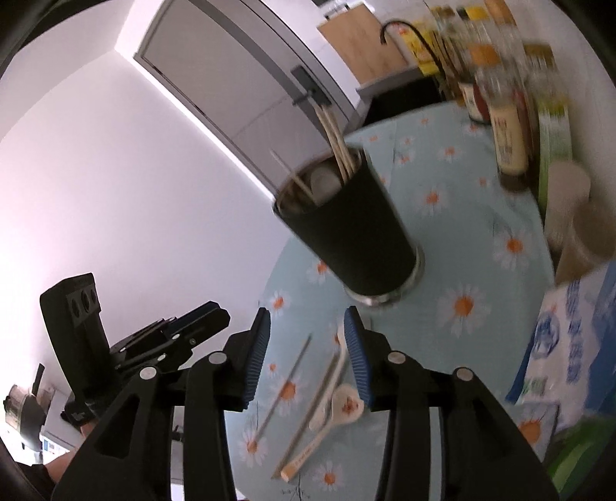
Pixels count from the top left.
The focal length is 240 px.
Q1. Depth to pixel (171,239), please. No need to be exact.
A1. 131 cm.

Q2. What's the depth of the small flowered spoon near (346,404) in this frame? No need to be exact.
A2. 22 cm.

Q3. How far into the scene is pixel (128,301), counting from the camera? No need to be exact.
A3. 108 cm.

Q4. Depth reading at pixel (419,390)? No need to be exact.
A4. 6 cm.

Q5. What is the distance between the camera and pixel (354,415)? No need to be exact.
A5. 20 cm.

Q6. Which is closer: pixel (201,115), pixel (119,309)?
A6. Pixel (119,309).

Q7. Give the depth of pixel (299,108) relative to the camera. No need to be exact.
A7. 115 cm.

